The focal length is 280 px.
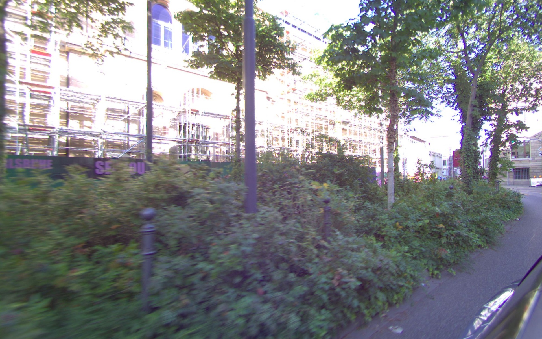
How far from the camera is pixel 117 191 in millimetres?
3434

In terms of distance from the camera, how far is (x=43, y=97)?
1617cm

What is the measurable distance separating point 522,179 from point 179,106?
53099 mm

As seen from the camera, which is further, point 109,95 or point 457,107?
point 109,95

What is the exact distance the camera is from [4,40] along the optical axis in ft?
6.17

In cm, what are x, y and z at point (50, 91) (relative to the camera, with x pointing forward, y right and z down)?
(1529, -1181, -390)

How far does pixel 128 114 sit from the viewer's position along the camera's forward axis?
18574 mm

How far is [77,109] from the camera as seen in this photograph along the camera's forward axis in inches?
689

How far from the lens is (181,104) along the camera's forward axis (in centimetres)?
2177

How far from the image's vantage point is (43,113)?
16.8 meters

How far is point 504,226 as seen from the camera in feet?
22.9

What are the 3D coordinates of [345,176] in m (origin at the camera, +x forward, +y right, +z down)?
(7.10, 1.98, 0.26)

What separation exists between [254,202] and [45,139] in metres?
17.8

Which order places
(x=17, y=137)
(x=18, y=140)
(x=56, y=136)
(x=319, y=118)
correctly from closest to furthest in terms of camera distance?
(x=17, y=137), (x=18, y=140), (x=56, y=136), (x=319, y=118)

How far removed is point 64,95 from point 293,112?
19.2 meters

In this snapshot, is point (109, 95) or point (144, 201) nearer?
point (144, 201)

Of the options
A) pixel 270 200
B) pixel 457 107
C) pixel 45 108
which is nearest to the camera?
pixel 270 200

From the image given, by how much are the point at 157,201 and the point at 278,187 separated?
3156mm

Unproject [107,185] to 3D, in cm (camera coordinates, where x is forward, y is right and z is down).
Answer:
(326, -186, 21)

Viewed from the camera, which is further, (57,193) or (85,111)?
(85,111)

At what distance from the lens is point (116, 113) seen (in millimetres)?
17798

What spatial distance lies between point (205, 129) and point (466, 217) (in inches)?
825

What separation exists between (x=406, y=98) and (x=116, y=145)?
19.3 meters
